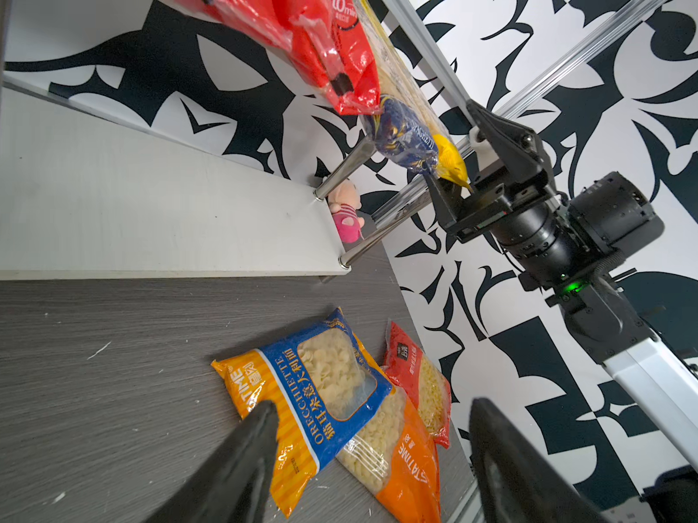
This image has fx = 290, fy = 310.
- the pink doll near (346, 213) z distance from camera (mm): 712
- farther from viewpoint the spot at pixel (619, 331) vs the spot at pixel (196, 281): spot at pixel (196, 281)
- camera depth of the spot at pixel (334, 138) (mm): 686
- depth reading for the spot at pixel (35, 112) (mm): 333
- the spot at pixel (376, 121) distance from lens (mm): 184
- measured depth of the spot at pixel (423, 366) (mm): 672
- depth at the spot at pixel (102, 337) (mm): 340
